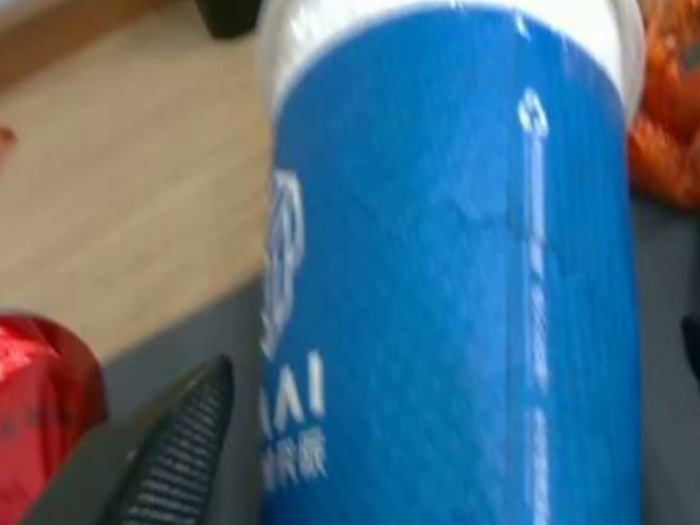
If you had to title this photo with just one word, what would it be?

Blue

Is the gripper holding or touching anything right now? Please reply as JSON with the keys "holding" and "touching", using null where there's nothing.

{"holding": null, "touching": null}

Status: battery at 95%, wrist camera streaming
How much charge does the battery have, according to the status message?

95%

Depth-wise, which is further back, the spot at 8,463 or the spot at 541,311? Format: JSON

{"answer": "spot at 8,463"}

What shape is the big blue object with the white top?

a cylinder

Guess how far the blue cup at 455,232 is from the lens. (in centimetres) Format: JSON

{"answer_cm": 9}

